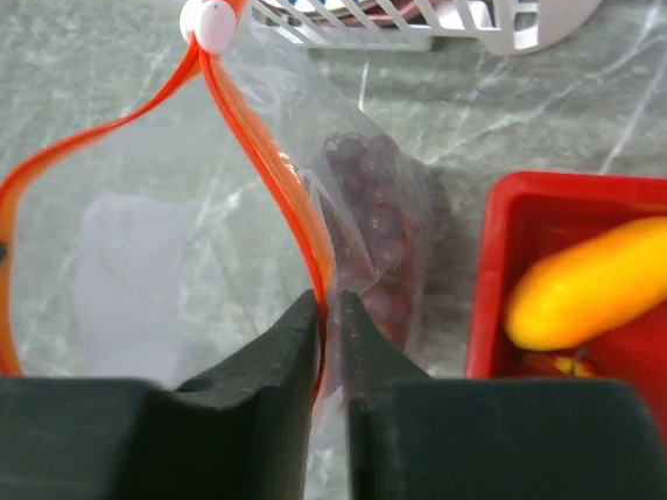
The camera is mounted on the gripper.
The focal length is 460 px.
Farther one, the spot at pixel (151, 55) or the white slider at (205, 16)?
the spot at pixel (151, 55)
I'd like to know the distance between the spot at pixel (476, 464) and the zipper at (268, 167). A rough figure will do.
0.12 meters
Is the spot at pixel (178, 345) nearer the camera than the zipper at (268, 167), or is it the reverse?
the zipper at (268, 167)
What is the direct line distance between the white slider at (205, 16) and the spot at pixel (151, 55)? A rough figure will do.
0.40 meters
